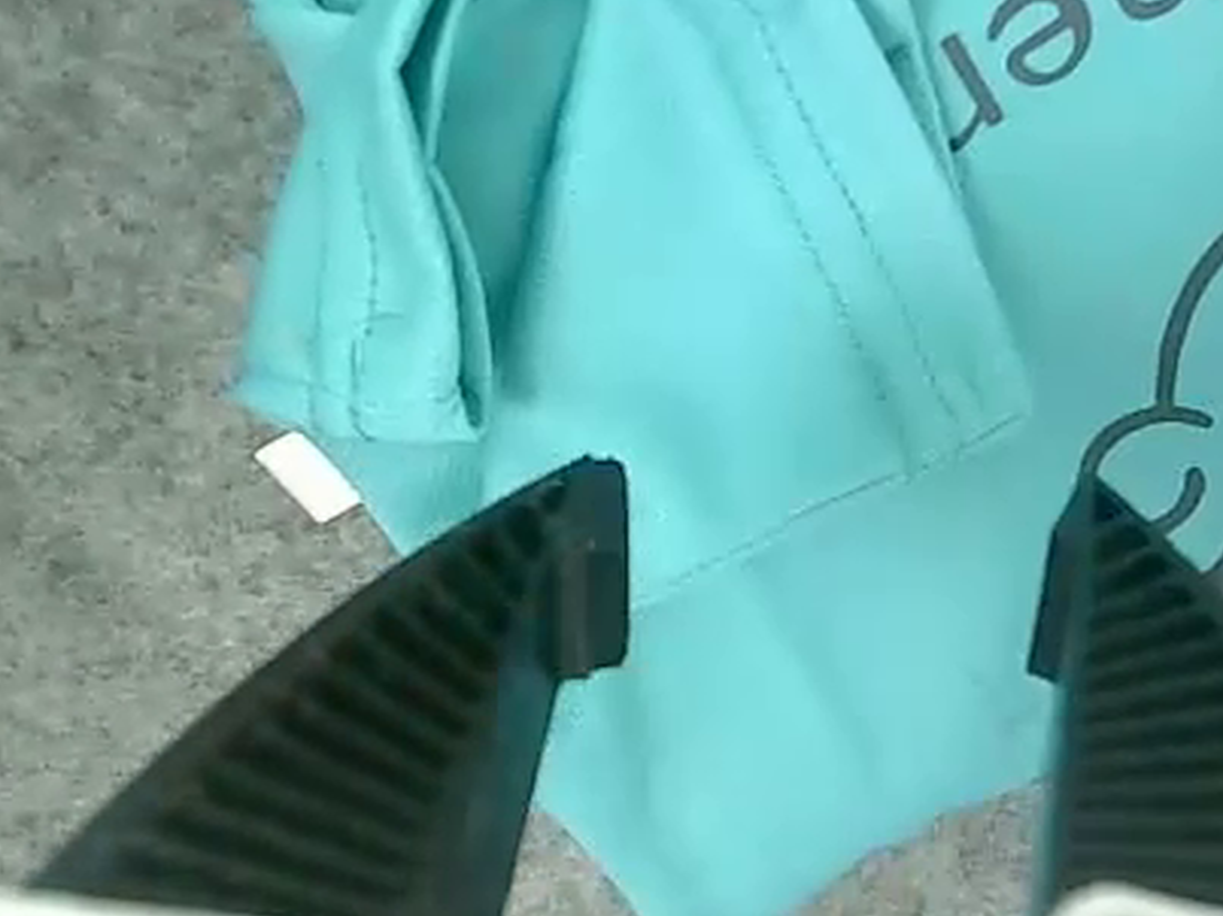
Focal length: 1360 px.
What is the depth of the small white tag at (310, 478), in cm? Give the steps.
Real span ≈ 1.5 cm
Opposite edges: (274, 440), (345, 515)
Apparent span = √((345 - 274)² + (515 - 440)²) = 103 px
Distance = focal length × real span / apparent span = 1360 × 1.5 / 103 = 19.8 cm
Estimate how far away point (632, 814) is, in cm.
20.4
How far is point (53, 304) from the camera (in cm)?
18.7
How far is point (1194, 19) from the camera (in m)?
0.17
